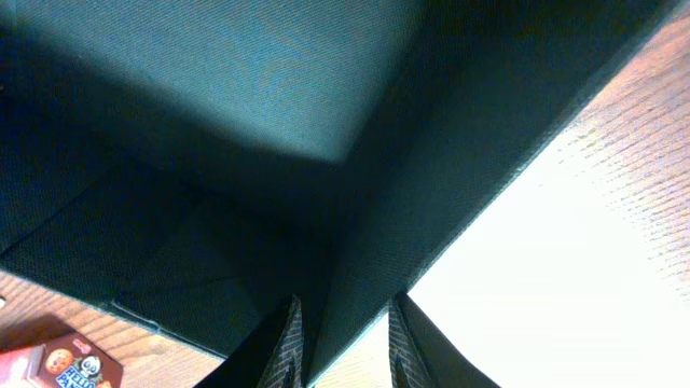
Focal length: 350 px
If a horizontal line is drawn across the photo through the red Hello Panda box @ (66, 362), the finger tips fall above it.
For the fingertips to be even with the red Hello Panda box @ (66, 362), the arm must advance 5.1 inches.
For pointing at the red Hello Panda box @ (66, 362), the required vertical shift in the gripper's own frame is down.
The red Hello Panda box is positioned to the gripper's left.
